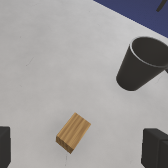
[INFO] claw tip to the block distance: 107 millimetres
[INFO] the cup sideways distance from gripper: 115 millimetres to the right
[INFO] jaw tips to the cup forward along the gripper's pointing direction: 142 millimetres
